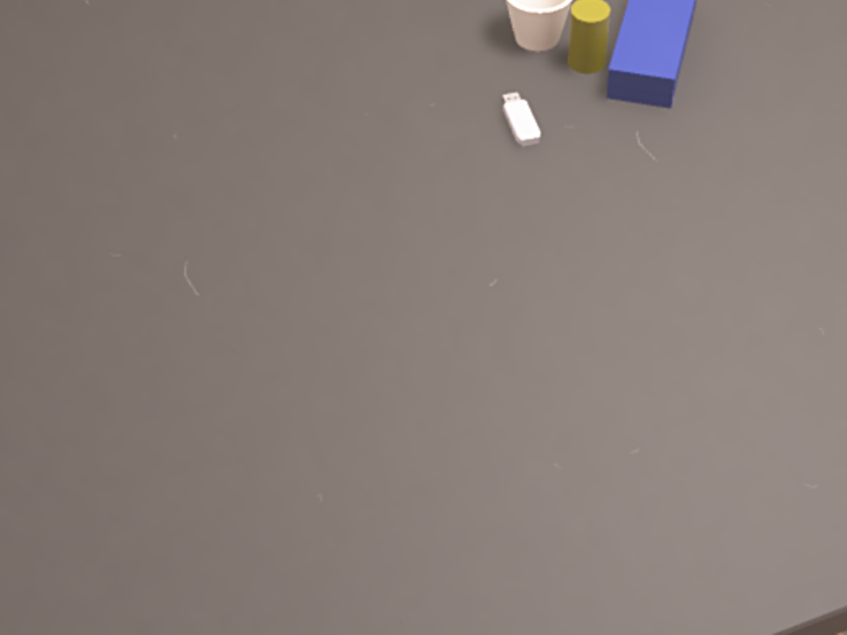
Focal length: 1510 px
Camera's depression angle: 49°
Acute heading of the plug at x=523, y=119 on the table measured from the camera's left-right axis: 76°
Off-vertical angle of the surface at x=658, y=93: 0°
